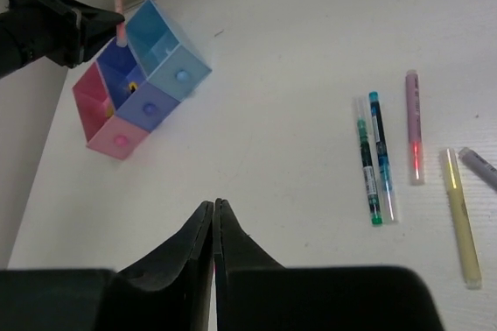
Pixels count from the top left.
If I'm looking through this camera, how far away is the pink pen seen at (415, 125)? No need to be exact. Relative to the camera, the pink pen seen at (415, 125) sits at a depth of 34 centimeters.
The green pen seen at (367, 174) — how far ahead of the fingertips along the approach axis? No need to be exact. Counting only the direction the gripper points, the green pen seen at (367, 174) is ahead of the jaw tips by 13 centimeters.
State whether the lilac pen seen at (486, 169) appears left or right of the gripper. To bring the tool in line with the lilac pen seen at (486, 169), nudge it right.
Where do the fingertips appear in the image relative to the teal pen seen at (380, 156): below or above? In the image, the fingertips are below the teal pen seen at (380, 156).
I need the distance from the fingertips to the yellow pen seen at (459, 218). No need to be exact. Measured at the fingertips, my distance to the yellow pen seen at (459, 218) is 25 centimeters.
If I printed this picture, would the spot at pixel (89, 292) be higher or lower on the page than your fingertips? The spot at pixel (89, 292) is lower in the picture.
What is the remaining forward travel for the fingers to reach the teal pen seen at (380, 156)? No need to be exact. To be level with the teal pen seen at (380, 156), the gripper must still advance 15 centimeters.
